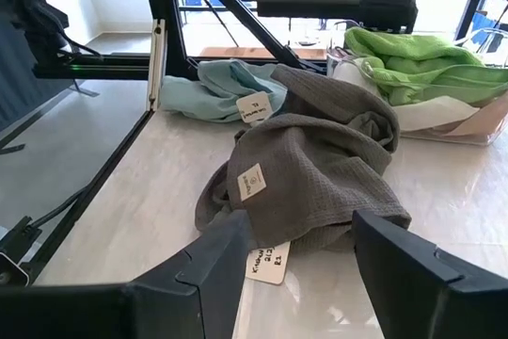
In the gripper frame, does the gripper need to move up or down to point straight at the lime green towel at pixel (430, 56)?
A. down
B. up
B
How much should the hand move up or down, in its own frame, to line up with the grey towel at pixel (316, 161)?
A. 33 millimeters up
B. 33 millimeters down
B
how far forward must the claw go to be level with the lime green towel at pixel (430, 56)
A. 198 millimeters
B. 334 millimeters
B
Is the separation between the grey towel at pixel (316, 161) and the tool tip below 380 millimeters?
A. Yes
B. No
A
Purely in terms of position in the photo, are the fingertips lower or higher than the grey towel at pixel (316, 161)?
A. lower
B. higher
A
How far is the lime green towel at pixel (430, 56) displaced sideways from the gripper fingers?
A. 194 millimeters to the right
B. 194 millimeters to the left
A
